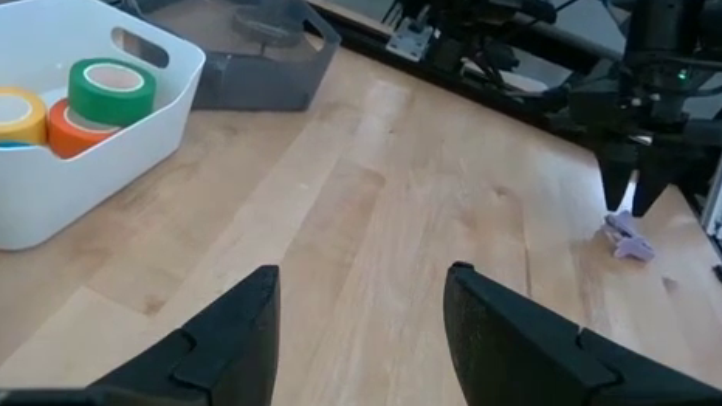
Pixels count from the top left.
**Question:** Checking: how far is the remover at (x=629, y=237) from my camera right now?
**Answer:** 517 millimetres

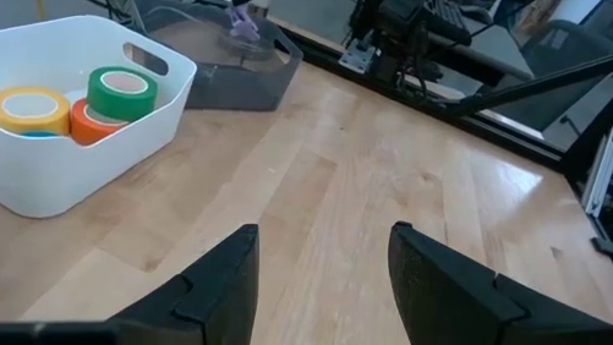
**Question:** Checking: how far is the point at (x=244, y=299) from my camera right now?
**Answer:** 84 millimetres

